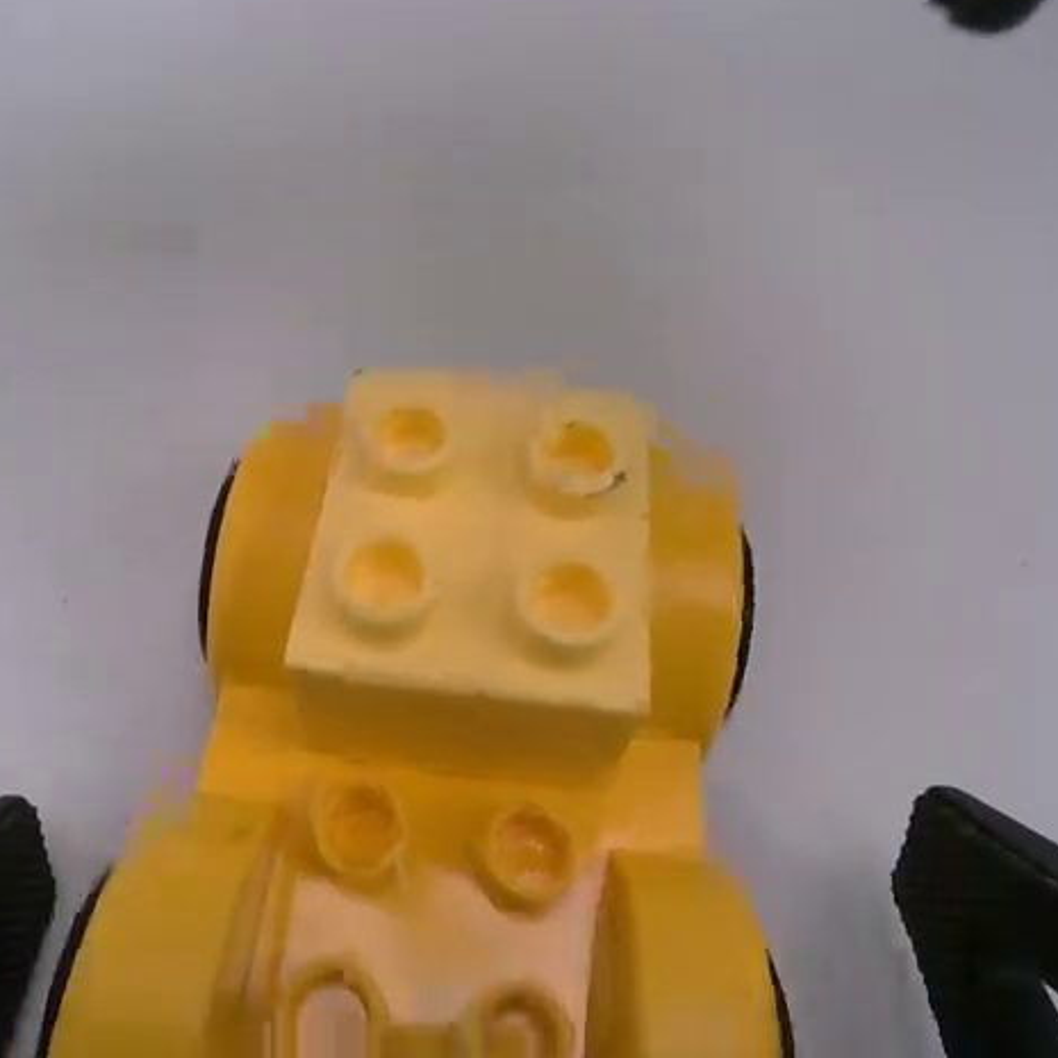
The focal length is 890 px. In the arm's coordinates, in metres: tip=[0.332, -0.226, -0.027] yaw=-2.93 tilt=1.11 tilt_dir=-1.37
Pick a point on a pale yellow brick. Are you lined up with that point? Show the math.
Pale yellow brick: pixel (472, 547)
Where the gripper would land, going straight down: (476, 842)
Error right in the image ≈ 0.000 m
Error up in the image ≈ 0.017 m
Image right, in the arm's axes = (cos(yaw), sin(yaw)) = (cos(-2.93), sin(-2.93)) = (-0.978, -0.210)
Image up, in the arm's axes = (-sin(yaw), cos(yaw)) = (0.210, -0.978)
Move = error right * image right + error up * image up = 0.000 * (-0.978, -0.210) + 0.017 * (0.210, -0.978) = (0.004, -0.017) m
New position = tip + move = (0.332, -0.226) + (0.004, -0.017) = (0.336, -0.243) m
Distance to move = sqrt(0.004^2 + (-0.017)^2) = 0.017 m
Lined up (within 0.02 m)? 0.017 < 0.02, so yes
